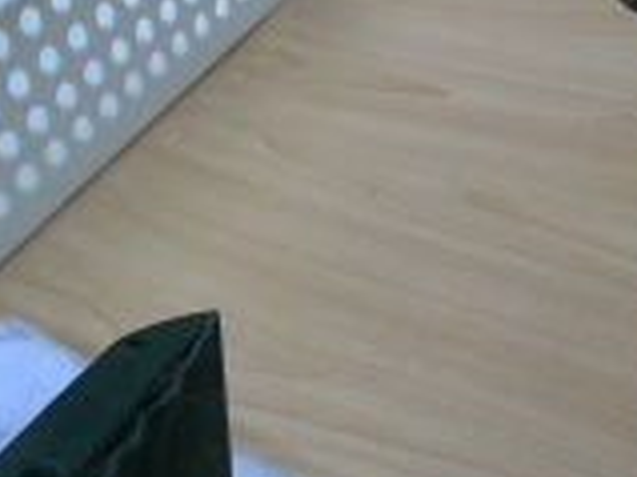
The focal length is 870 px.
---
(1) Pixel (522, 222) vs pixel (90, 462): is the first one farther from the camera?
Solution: Yes.
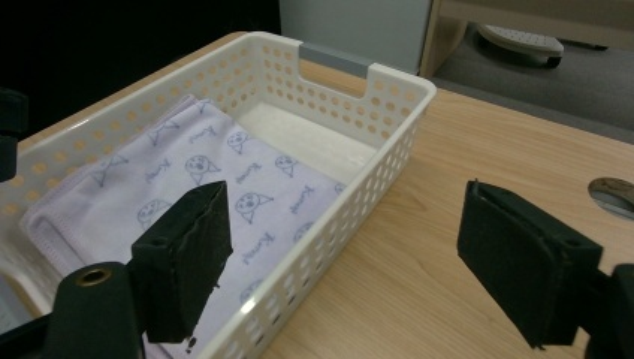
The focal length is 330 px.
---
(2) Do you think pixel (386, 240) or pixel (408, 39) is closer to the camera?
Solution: pixel (386, 240)
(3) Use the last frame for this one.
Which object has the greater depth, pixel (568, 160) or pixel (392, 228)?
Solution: pixel (568, 160)
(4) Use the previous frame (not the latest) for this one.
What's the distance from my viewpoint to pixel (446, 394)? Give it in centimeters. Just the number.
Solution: 25
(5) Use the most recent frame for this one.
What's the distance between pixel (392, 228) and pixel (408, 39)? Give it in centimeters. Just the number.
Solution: 125
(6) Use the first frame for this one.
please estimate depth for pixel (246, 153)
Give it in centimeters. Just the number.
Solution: 36
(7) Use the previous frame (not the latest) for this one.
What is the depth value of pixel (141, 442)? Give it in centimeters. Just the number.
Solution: 8
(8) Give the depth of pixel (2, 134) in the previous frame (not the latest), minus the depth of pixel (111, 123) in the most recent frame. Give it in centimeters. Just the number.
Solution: 6
